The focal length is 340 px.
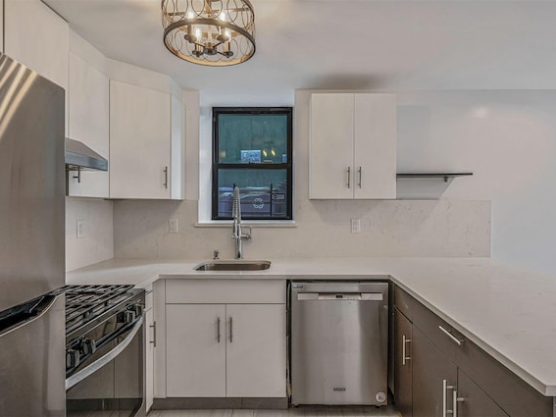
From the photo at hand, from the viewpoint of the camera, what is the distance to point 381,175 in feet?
8.19

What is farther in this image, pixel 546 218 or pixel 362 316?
pixel 546 218

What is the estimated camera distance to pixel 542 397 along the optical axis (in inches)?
31.9

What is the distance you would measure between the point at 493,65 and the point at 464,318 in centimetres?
194

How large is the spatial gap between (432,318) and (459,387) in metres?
0.31

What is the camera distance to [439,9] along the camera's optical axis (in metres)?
1.65

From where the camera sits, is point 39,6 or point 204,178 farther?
point 204,178

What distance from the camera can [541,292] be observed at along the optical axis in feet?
5.11

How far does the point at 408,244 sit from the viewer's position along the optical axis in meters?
2.78

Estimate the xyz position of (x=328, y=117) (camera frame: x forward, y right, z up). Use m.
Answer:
(2.52, 0.37, 0.68)

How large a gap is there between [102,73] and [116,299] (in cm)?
149

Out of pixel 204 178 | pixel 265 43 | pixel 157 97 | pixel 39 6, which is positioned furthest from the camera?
pixel 204 178

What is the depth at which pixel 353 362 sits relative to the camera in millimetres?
2095

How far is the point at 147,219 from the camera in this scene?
2.82 m

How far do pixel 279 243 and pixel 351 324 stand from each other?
3.10ft

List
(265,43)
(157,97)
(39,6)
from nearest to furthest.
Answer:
(39,6) < (265,43) < (157,97)

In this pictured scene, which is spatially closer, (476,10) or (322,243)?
(476,10)

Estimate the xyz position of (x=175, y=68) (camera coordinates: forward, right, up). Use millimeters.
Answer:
(2384, -717, 979)

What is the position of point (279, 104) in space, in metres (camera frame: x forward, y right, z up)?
(3.15, 0.02, 0.97)

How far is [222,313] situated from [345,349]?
805mm

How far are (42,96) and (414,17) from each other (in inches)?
67.8

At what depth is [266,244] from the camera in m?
2.81

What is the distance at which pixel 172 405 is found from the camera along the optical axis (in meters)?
2.19
